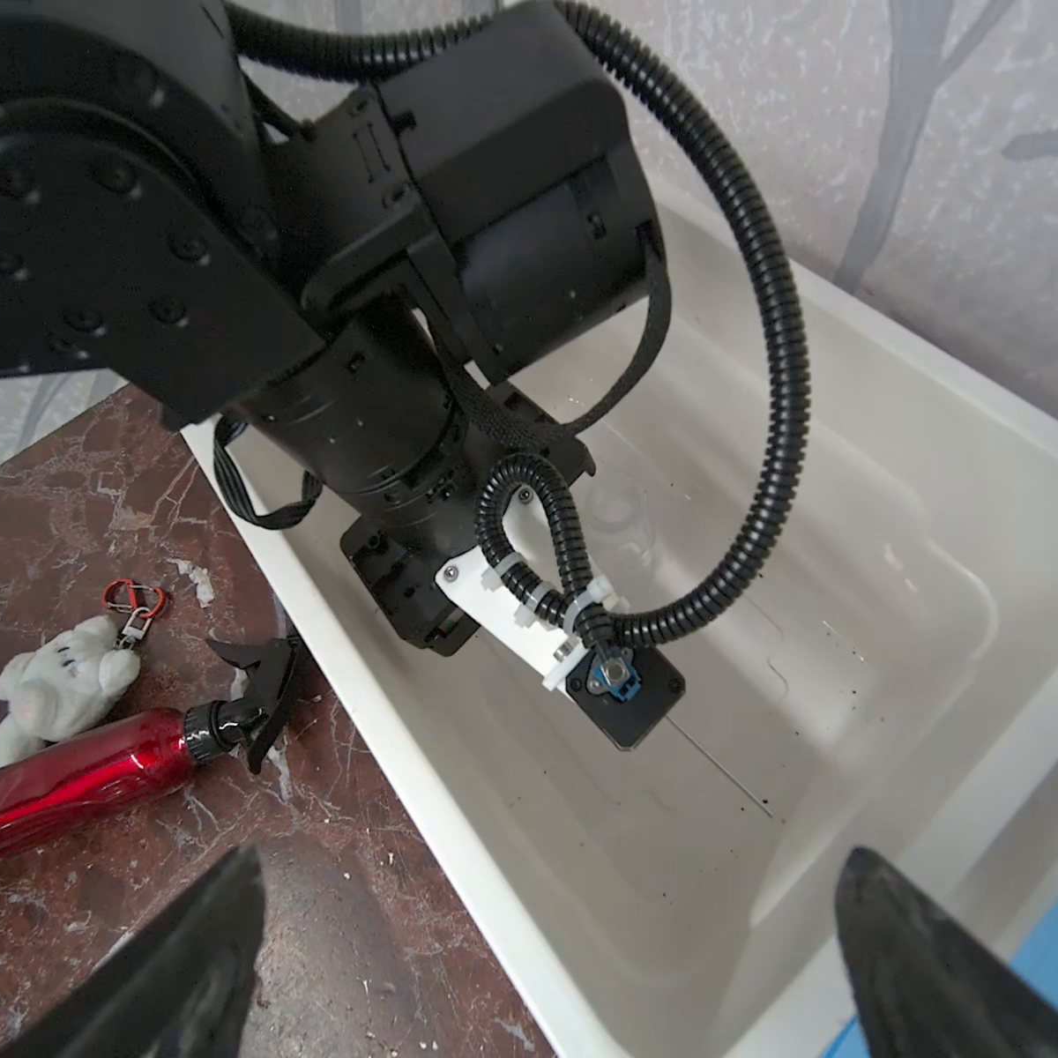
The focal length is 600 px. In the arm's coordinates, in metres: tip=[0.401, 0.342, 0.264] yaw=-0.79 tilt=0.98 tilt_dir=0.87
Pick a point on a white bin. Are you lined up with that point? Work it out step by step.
White bin: at (972, 582)
Going straight down, the gripper lands at: (601, 881)
Gap right in the picture ~ 0.166 m
Gap up in the picture ~ 0.101 m
Picture right, in the arm's axes = (cos(yaw), sin(yaw)) = (cos(-0.79), sin(-0.79)) = (0.704, -0.710)
Picture up, in the arm's axes = (-sin(yaw), cos(yaw)) = (0.710, 0.704)
Move = gap right * picture right + gap up * picture up = 0.166 * (0.704, -0.710) + 0.101 * (0.710, 0.704) = (0.189, -0.047) m
Goal = tip + move = (0.401, 0.342) + (0.189, -0.047) = (0.590, 0.295) m
Distance to move = sqrt(0.189**2 + (-0.047)**2) = 0.195 m
Lined up (within 0.02 m)? 0.195 >= 0.02, so no
